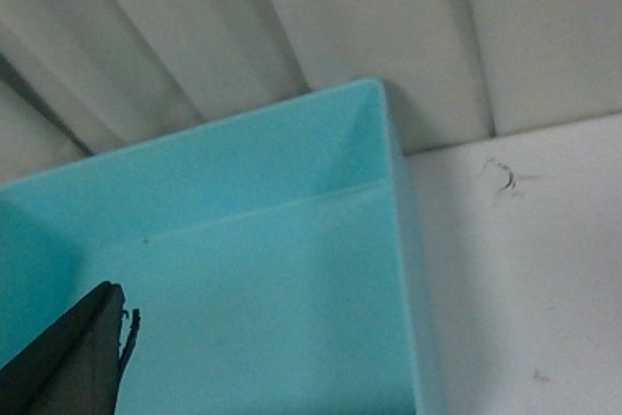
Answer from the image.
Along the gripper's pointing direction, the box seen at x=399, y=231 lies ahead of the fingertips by 7.9 inches.
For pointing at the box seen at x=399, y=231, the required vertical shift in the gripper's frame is down.
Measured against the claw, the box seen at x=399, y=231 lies right.
